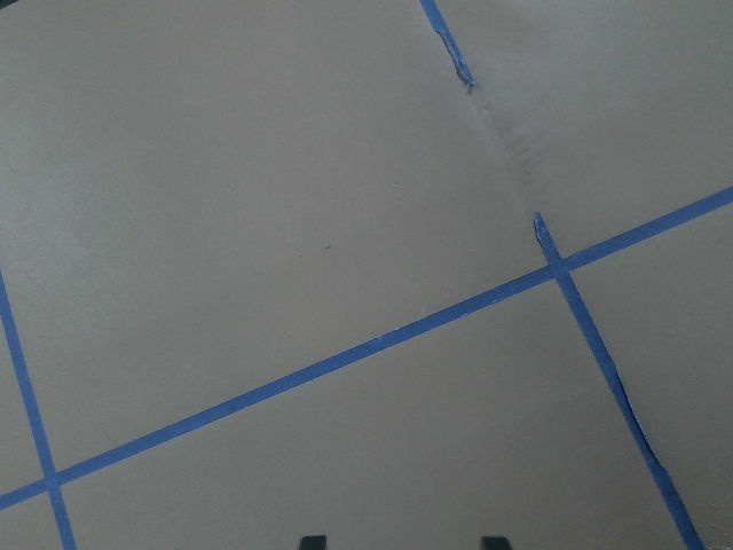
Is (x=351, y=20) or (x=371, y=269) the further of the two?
(x=351, y=20)

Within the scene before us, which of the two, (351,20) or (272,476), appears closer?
(272,476)

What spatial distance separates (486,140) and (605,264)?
122 mm

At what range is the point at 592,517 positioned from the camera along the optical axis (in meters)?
0.344

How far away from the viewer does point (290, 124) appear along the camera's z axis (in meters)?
0.416

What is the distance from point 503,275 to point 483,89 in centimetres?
14.1

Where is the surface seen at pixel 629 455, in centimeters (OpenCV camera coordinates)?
(17.1, 11.6, 34.7)

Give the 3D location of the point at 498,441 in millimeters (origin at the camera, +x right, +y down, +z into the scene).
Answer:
(89, 110, 359)

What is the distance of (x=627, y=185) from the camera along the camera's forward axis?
37.2cm

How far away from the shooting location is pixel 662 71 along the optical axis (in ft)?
1.248

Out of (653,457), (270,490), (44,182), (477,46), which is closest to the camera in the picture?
(653,457)

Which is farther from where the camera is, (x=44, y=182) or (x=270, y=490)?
(x=44, y=182)

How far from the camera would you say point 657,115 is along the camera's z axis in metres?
0.377

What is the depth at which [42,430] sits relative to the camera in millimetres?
407

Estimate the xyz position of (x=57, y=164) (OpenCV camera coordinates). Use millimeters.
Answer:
(-256, -94, 441)

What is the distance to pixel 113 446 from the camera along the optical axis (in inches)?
15.64

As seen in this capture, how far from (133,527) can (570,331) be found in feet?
1.121

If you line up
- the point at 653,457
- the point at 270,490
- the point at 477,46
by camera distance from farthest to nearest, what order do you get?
the point at 477,46
the point at 270,490
the point at 653,457

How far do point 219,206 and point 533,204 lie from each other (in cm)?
23.6

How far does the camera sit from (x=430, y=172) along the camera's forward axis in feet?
1.293

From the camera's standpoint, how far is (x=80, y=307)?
16.46 inches

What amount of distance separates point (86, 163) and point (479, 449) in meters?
0.379

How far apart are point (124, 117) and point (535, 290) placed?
35.3cm
